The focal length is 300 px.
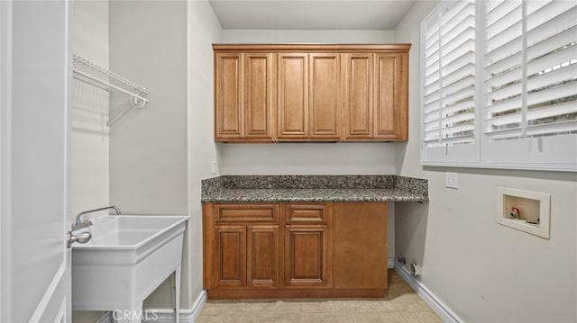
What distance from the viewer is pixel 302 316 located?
2357 mm

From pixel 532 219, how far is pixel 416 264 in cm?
140

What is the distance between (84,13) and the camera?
192 cm

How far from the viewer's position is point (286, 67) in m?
2.96

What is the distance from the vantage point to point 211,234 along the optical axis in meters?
2.55

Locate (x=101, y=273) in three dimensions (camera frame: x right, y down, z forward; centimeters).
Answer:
(-93, 56, 152)

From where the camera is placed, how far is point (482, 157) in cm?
178

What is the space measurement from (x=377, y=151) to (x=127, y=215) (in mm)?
2459

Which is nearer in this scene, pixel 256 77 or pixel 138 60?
pixel 138 60

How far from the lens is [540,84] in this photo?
137 centimetres

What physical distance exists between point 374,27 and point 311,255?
2422mm

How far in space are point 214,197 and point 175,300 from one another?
828 millimetres

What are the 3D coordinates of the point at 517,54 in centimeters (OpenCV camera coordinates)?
(113, -53, 150)

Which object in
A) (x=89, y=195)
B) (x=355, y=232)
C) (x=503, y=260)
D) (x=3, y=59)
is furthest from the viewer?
(x=355, y=232)

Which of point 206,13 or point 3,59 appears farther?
point 206,13

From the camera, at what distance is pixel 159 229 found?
2.07m

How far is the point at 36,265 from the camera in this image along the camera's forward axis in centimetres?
69

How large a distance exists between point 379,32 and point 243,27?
4.80ft

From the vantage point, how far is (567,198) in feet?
4.16

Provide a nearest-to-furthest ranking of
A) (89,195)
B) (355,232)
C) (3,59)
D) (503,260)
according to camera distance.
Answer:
(3,59), (503,260), (89,195), (355,232)

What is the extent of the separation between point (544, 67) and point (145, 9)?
241 cm

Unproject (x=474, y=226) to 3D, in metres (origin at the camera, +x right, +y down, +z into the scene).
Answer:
(1.17, 0.41, 1.91)
